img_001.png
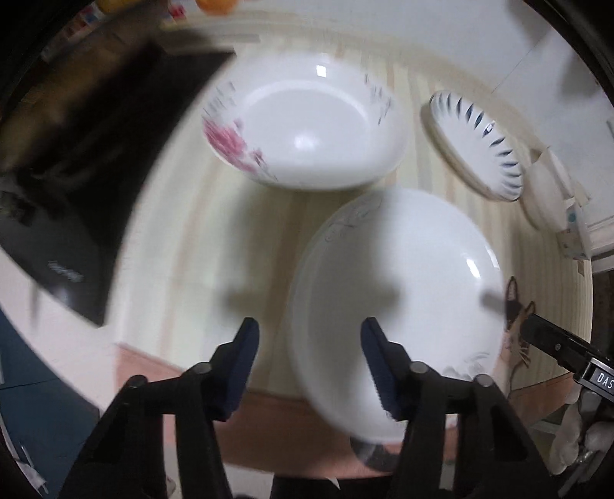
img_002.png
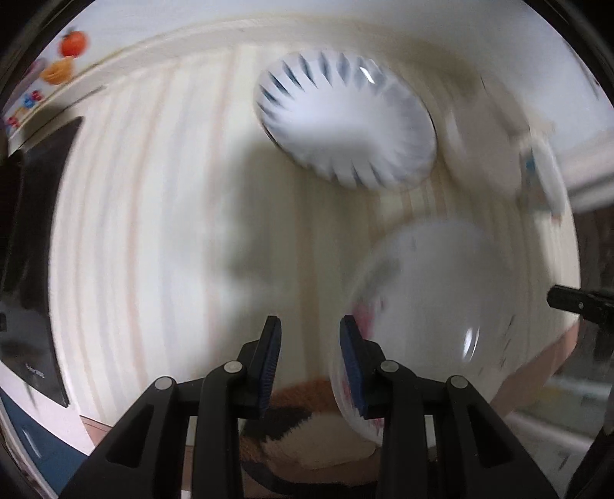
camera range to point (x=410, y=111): 21.7 centimetres
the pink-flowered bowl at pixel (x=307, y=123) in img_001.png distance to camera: 22.0 centimetres
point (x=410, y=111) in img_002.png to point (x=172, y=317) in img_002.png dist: 33.0 centimetres
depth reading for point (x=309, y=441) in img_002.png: 16.8 centimetres
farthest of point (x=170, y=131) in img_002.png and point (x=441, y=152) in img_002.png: Point (x=441, y=152) in img_002.png
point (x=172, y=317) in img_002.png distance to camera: 16.7 centimetres
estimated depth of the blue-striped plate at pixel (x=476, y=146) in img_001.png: 24.9 centimetres
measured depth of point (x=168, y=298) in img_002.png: 16.9 centimetres
